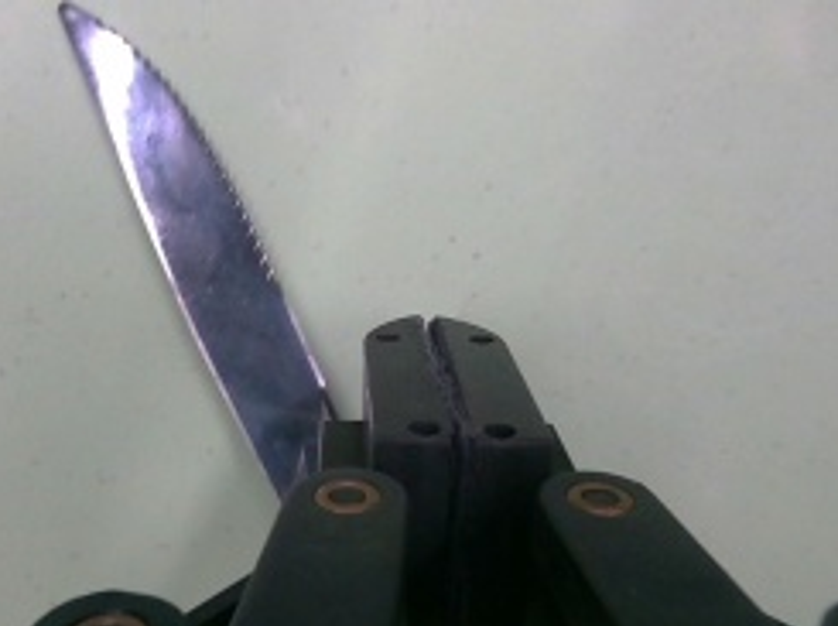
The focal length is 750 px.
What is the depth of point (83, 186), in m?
0.12
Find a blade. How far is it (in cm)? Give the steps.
Position in the image: (206, 248)
Edge pixels: (160, 255), (243, 216)
Apparent size = sqrt((243 - 160)^2 + (255 - 216)^2) = 92 px
Physical size: about 1.5 cm
Depth = focal length * physical size / apparent size = 750 * 1.5 / 92 = 12.2 cm
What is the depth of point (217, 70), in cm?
12.1
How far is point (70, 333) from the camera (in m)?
0.12
